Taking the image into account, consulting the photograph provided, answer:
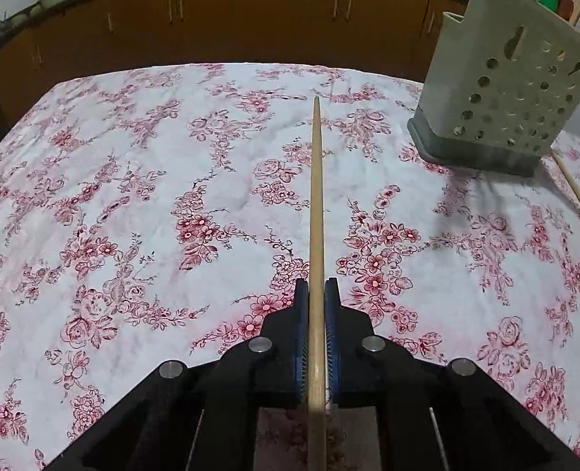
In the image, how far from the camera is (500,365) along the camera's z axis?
10.8 centimetres

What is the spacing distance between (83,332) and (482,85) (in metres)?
0.272

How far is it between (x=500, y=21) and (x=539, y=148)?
0.438 ft

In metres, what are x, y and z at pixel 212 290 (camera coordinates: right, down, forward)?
(-0.037, 0.026, 0.132)

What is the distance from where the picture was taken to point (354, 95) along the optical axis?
9.69 inches

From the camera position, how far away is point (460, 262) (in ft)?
0.472

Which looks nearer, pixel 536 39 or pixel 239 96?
pixel 536 39

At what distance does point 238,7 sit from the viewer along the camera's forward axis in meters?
0.971

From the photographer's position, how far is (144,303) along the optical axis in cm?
12.6

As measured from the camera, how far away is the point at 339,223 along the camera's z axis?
15.8cm

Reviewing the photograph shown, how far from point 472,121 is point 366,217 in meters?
0.109

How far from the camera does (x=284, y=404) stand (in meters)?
0.068

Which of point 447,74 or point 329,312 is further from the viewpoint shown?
point 447,74

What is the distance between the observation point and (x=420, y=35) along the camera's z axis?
98.8 cm

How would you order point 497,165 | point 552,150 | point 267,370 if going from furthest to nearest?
point 552,150 > point 497,165 > point 267,370

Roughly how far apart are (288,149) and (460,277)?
5.40 inches

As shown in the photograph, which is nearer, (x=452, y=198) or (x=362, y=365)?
(x=362, y=365)

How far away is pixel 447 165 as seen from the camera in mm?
195

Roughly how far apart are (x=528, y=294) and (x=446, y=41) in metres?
0.175

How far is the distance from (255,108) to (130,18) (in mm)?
1432

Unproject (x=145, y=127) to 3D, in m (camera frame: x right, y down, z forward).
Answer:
(-0.122, -0.087, 0.208)

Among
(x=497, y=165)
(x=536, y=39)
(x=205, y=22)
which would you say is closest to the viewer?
(x=536, y=39)

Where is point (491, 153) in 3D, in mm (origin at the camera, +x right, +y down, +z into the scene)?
(160, -63, 184)
